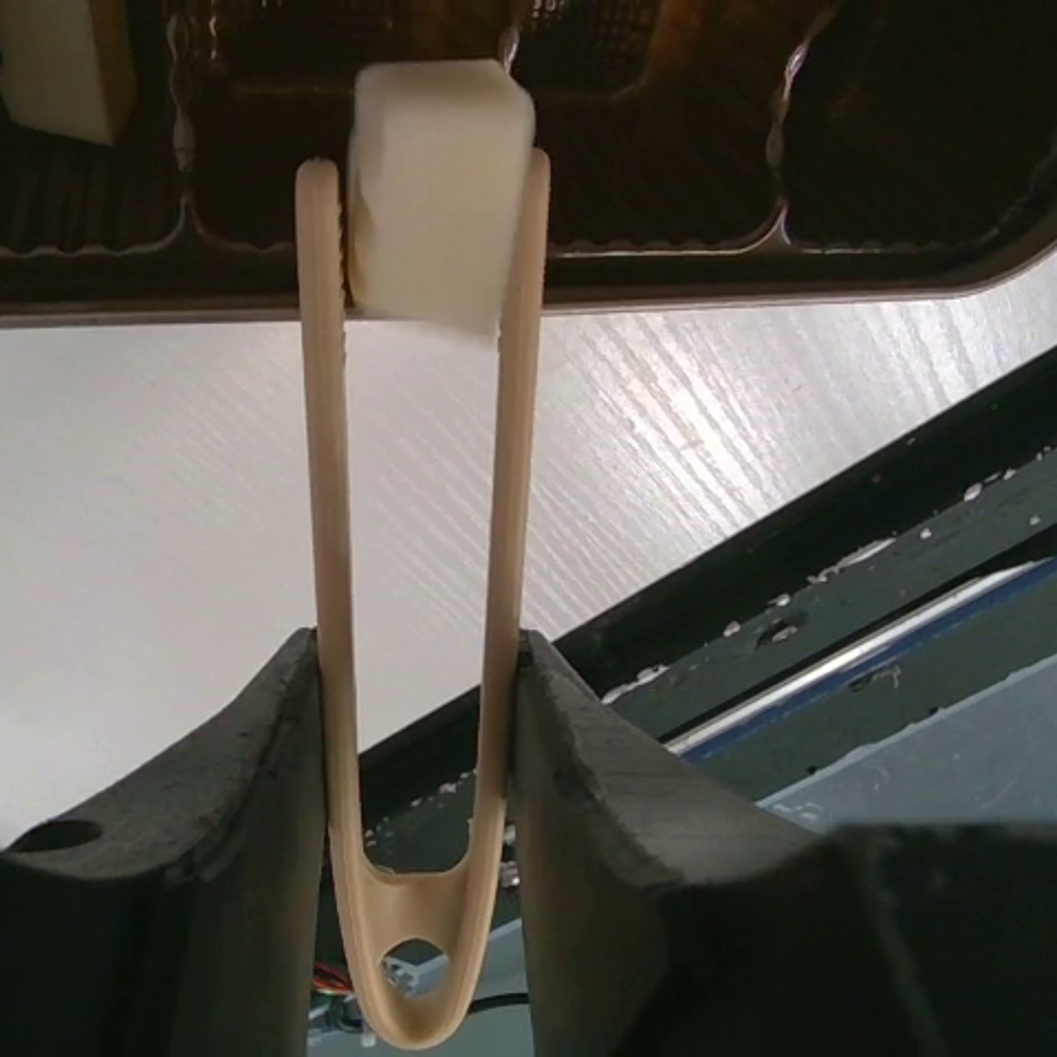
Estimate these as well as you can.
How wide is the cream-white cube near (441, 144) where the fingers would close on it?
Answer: ~18 millimetres
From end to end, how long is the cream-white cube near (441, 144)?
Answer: ~26 millimetres
